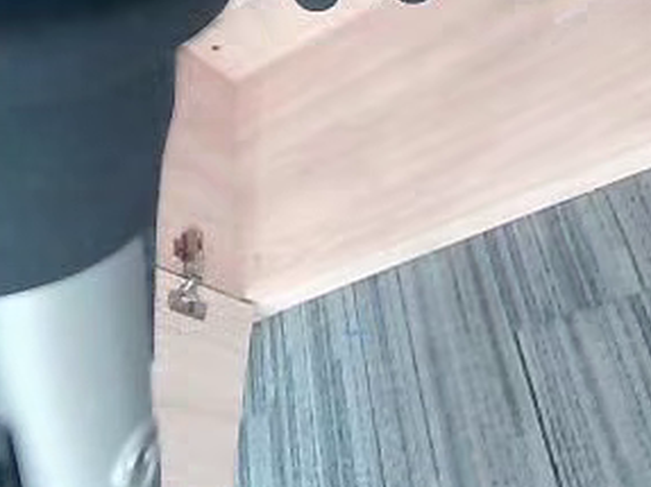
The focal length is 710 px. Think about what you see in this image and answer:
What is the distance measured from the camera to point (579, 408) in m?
0.53

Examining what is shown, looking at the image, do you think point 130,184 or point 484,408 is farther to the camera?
point 484,408

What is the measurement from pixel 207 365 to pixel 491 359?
0.22 m

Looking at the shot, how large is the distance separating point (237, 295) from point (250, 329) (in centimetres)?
3.4

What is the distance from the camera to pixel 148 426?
0.297ft

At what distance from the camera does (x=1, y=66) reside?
5.4 centimetres

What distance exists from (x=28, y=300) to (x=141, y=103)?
23 mm

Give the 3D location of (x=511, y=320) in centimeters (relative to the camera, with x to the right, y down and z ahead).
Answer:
(14.0, 5.8, 56.8)

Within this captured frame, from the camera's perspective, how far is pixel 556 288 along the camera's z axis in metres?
0.55

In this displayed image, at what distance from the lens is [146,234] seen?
0.08 m

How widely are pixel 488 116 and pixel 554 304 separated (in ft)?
0.51

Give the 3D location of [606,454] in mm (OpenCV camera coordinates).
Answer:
(186, 139, 512)

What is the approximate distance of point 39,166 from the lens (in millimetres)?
61

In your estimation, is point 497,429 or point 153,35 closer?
point 153,35

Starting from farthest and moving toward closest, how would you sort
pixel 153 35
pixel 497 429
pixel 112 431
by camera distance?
1. pixel 497 429
2. pixel 112 431
3. pixel 153 35

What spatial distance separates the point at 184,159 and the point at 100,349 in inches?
22.39

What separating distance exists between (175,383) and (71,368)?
0.50 meters

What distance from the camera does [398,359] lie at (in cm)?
60.9

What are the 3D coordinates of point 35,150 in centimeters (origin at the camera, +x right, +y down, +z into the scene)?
(-2.5, -0.8, 6.0)

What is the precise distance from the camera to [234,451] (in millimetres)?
579

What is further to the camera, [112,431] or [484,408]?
[484,408]

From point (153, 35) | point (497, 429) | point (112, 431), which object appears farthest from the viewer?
point (497, 429)

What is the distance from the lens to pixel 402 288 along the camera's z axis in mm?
619
